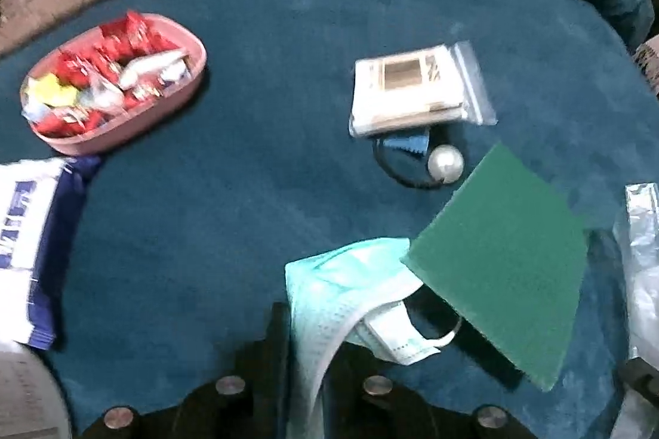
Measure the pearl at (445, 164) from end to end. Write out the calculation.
Physical size ≈ 2.6 cm
Opposite edges: (445, 144), (445, 184)
Apparent size = 184 − 144 = 40 px
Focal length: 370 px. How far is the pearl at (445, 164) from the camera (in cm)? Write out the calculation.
Distance from the camera = focal length × physical size / apparent size = 370 × 2.6 / 40 = 24.1 cm
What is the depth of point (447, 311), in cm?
18.9
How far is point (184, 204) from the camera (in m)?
0.208
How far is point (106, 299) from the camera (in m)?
0.179
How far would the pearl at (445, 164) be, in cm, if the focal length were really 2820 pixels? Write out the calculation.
Distance from the camera = focal length × physical size / apparent size = 2820 × 2.6 / 40 = 183.3 cm
